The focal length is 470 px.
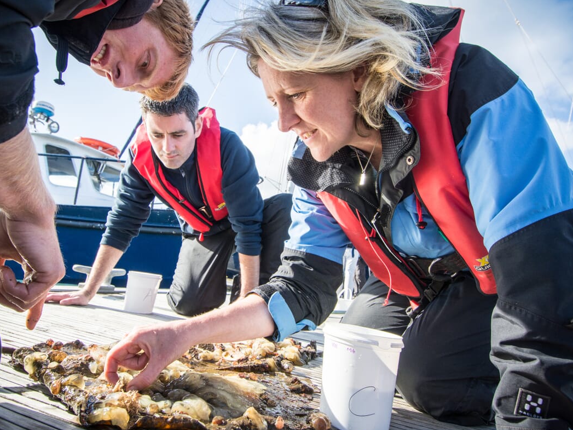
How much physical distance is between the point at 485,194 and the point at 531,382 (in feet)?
1.71

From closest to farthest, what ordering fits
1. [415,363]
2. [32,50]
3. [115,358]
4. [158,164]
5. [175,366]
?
[32,50], [115,358], [175,366], [415,363], [158,164]

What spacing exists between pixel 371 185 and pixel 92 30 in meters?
1.19

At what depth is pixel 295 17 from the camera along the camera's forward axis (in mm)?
1697

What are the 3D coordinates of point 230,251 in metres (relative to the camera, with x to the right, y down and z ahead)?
(-0.54, 0.35, 4.46)

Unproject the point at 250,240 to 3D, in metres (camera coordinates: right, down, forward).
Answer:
(-0.29, 0.20, 3.70)

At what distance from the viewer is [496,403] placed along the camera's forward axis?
1.21 meters

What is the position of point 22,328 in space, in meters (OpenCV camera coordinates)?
(-1.35, 0.58, 2.33)

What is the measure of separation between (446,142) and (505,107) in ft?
0.64

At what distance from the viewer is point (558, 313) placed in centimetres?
116

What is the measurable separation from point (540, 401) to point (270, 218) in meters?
3.18

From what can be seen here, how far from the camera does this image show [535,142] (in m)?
1.38

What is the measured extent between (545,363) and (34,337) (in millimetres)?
2103

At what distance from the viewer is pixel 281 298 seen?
1857 mm

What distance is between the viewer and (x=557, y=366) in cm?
113

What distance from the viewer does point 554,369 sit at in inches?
44.5

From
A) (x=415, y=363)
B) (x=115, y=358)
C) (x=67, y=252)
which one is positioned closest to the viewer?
(x=115, y=358)

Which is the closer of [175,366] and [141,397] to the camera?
[141,397]

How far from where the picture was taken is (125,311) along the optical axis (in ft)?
11.3

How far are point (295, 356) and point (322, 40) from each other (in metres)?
1.49

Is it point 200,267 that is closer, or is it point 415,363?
point 415,363

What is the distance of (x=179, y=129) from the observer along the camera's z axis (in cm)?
360

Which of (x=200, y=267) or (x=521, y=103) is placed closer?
(x=521, y=103)
